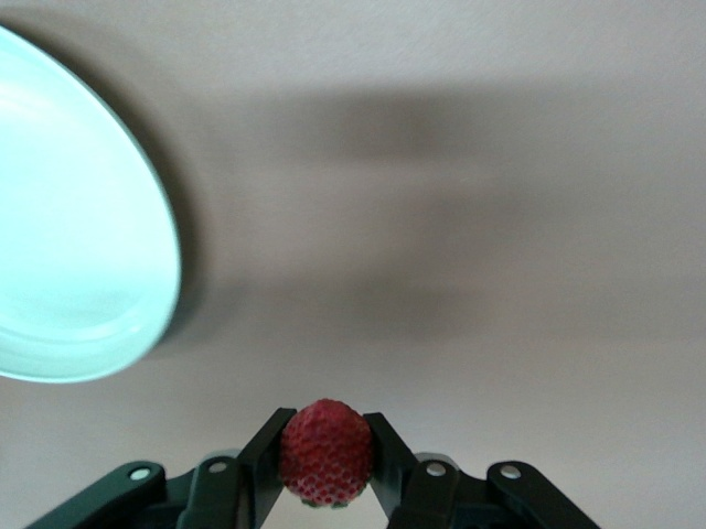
Tell me how far into the scene pixel (473, 466) sits, measured from the camera.

about 29.7 cm

Tell me how far into the scene pixel (622, 479) sits, measured from the camera.

about 29.1 cm

Tell me how far into the scene pixel (425, 39) sits, measured from the camera.

about 18.3 cm

Tell me how far into the scene pixel (523, 493) sits, measured from the camera.

about 9.9 cm

Tell me how far into the scene pixel (354, 317) sits, measured from the camera.

about 24.9 cm

